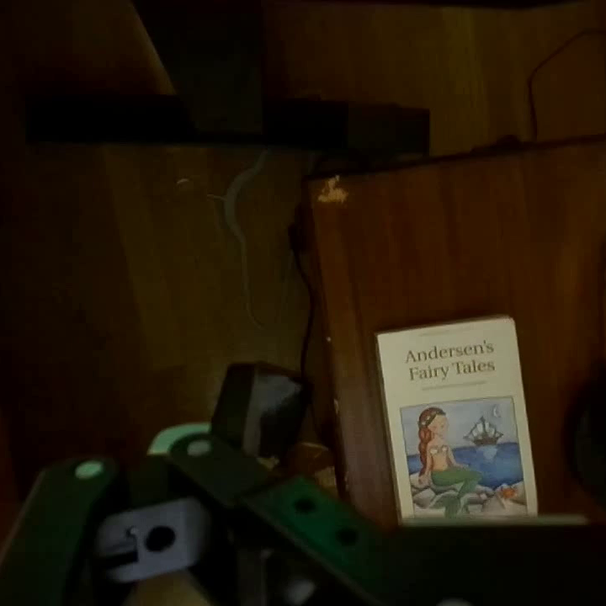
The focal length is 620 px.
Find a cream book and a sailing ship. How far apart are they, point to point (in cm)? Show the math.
Cream book: at (448, 363), depth ≈ 57.4 cm
Sailing ship: at (486, 434), depth ≈ 57.5 cm
Difference across the image ≈ 7.5 cm
Depth difference = 57.5 − 57.4 = 0.1 cm
Total distance = √(difference across the image² + depth difference²) = √(7.5² + 0.1²) = 7.5 cm
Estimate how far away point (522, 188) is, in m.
0.60
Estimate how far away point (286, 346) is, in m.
1.12
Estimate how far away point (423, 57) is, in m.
1.10
